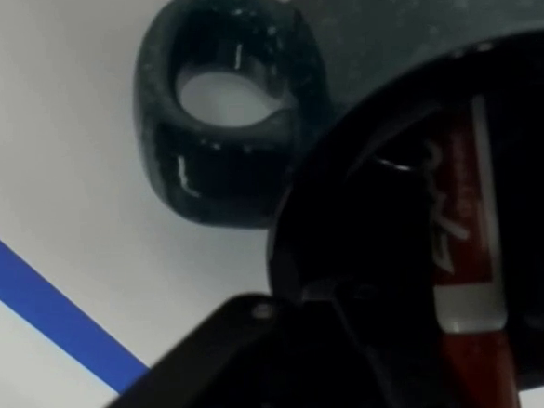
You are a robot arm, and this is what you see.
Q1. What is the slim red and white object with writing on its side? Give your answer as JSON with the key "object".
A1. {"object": "marker"}

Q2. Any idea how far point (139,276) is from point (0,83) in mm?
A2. 95 millimetres

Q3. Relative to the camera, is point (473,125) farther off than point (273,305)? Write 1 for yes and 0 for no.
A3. 1

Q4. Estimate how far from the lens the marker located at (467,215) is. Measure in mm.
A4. 154 millimetres

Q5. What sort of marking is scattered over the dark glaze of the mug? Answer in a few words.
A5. Small pale speckles

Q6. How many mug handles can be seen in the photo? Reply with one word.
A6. One

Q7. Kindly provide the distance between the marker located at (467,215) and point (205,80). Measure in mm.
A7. 91 millimetres

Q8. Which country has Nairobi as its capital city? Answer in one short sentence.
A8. Nairobi is the capital of Kenya.

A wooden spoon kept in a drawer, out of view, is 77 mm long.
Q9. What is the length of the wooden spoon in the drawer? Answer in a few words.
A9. 77 mm

